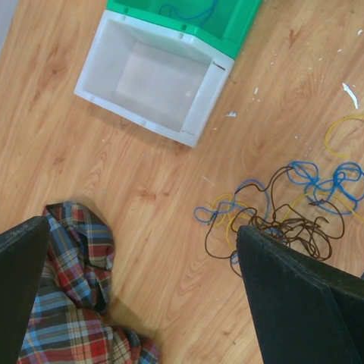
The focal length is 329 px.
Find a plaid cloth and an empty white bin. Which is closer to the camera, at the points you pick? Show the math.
Plaid cloth: at (73, 303), depth ≈ 46.4 cm
Empty white bin: at (150, 125), depth ≈ 40.8 cm
Compare the depths: 40.8 < 46.4
Closer to the camera: empty white bin
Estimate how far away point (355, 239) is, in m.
0.374
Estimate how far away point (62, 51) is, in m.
0.572
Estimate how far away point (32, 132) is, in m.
0.606
